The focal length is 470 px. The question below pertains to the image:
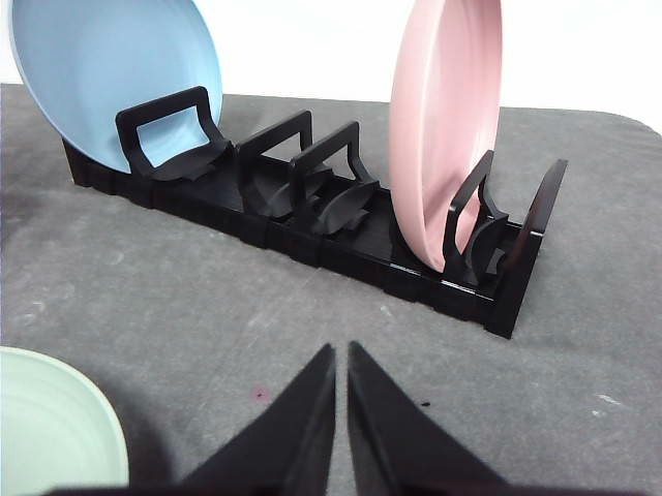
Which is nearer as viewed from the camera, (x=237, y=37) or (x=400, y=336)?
(x=400, y=336)

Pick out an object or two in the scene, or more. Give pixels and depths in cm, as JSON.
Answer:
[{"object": "pink plate", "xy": [445, 123], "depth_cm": 34.8}, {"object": "black rack", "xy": [309, 222], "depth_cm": 34.7}]

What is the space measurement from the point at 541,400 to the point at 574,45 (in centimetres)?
55.5

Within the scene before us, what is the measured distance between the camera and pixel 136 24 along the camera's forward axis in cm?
43.0

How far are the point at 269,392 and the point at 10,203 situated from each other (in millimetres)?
307

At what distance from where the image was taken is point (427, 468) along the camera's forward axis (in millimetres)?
70

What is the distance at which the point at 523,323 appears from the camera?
30.9 centimetres

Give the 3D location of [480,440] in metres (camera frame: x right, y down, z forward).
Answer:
(0.071, 0.098, 0.236)

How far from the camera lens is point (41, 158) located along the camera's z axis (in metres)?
0.47

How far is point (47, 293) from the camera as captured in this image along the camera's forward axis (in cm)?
30.9

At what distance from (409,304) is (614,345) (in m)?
0.13

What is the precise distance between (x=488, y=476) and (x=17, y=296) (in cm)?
33.2

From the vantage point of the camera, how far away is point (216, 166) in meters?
0.46

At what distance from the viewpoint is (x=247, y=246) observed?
0.37 metres

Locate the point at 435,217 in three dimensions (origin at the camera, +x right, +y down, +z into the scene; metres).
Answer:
(0.065, -0.020, 0.318)

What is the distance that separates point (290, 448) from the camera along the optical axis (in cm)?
7.5

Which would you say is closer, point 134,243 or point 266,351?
point 266,351
